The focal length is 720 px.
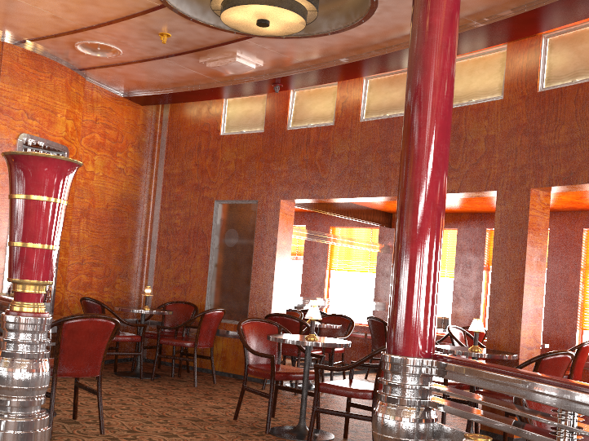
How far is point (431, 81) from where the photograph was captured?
311 cm

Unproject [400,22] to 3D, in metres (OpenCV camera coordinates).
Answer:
(0.82, -1.53, 5.71)

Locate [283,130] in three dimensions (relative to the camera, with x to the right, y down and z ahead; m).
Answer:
(-0.13, -1.02, 8.19)

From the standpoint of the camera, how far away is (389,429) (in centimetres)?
296

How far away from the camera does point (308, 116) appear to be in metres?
8.02

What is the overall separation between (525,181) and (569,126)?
540mm

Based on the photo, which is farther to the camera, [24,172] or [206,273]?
[206,273]

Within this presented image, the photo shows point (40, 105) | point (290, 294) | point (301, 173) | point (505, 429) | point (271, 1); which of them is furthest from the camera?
point (290, 294)

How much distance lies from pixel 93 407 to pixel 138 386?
128 centimetres

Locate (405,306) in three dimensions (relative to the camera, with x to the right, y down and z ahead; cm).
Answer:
(46, 36, 303)

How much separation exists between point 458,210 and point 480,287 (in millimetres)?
1021

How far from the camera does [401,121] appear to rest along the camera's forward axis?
7.13 metres

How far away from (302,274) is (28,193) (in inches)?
217

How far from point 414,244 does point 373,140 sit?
14.5ft

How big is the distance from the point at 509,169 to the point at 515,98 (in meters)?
0.60

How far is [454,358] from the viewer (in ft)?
9.49

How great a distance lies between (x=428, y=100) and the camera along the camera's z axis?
310 cm

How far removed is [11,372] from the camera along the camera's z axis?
3316 millimetres

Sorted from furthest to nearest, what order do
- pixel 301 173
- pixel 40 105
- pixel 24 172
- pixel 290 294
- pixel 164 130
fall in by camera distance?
1. pixel 164 130
2. pixel 290 294
3. pixel 301 173
4. pixel 40 105
5. pixel 24 172

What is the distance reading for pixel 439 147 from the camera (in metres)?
3.09

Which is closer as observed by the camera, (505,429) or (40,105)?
(505,429)

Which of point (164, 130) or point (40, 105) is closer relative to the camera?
point (40, 105)

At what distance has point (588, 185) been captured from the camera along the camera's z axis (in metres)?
5.60
